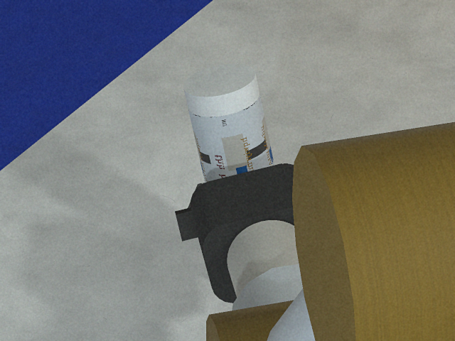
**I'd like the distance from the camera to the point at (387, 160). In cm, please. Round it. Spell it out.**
Fifty-four centimetres.

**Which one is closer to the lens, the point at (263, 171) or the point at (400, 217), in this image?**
The point at (400, 217).

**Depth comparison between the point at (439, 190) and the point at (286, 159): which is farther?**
The point at (286, 159).

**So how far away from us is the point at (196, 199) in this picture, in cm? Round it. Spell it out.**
One hundred one centimetres.

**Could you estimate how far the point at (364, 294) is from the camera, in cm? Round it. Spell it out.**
Fifty-two centimetres.

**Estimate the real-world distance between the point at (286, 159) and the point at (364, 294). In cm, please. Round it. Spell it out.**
Seventy-five centimetres.

